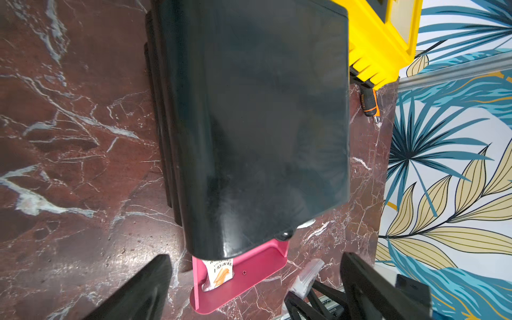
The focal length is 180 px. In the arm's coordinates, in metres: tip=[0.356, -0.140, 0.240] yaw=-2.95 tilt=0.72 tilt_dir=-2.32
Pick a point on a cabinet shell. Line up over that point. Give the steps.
Cabinet shell: at (263, 125)
Where the gripper would land: (224, 232)
Offset right in the image ≈ 0.033 m
Offset up in the image ≈ 0.072 m
Image right, in the arm's axes = (cos(yaw), sin(yaw)) = (cos(-2.95), sin(-2.95)) = (-0.982, -0.190)
Image up, in the arm's axes = (-sin(yaw), cos(yaw)) = (0.190, -0.982)
Move = offset right · image right + offset up · image up = 0.033 · (-0.982, -0.190) + 0.072 · (0.190, -0.982) = (-0.019, -0.077) m
New position = tip + move = (0.356, -0.140) + (-0.019, -0.077) = (0.337, -0.217) m
Distance to move = √((-0.019)² + (-0.077)²) = 0.079 m
Lined up already (within 0.02 m)? 0.079 ≥ 0.02, so no
